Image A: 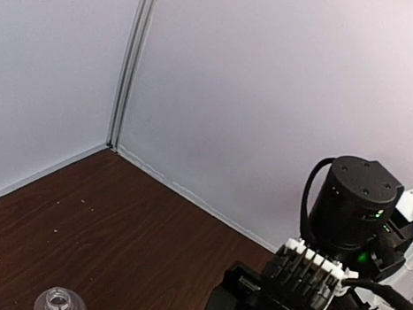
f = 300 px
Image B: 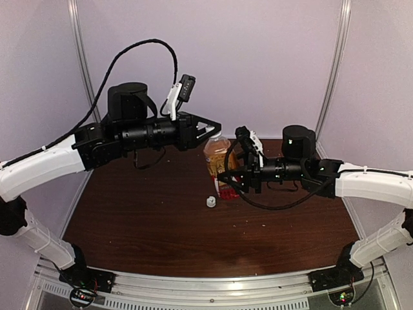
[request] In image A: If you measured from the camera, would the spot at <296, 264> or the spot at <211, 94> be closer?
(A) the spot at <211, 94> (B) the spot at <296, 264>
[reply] B
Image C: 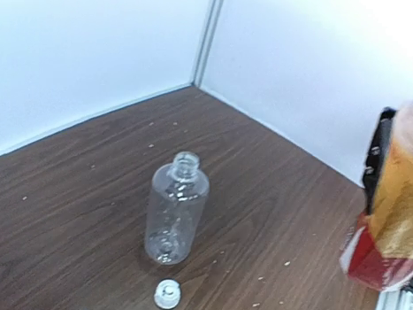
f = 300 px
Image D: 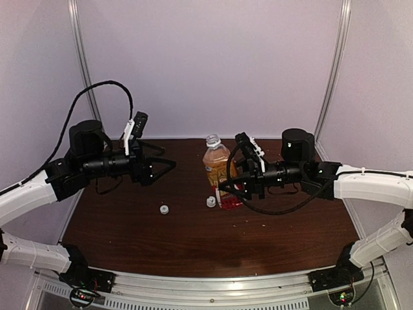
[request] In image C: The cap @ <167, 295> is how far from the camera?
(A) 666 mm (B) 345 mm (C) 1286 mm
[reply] B
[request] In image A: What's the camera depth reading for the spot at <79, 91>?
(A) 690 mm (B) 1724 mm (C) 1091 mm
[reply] A
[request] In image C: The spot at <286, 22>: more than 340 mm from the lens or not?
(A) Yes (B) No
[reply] A
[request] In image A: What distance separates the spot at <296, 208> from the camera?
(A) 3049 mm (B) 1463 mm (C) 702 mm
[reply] C
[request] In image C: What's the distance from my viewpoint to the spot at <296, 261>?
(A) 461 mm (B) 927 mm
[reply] A
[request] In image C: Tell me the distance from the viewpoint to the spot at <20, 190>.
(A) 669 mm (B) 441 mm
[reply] B
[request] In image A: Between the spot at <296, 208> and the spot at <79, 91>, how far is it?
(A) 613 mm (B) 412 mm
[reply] A
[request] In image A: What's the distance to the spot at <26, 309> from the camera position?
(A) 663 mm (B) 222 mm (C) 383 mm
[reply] C
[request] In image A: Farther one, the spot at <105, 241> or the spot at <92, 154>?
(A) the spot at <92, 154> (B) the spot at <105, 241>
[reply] A
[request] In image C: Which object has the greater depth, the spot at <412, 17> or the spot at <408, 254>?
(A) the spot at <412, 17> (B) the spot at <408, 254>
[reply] A
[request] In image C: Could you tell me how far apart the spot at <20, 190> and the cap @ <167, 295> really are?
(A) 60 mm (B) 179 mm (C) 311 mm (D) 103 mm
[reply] C
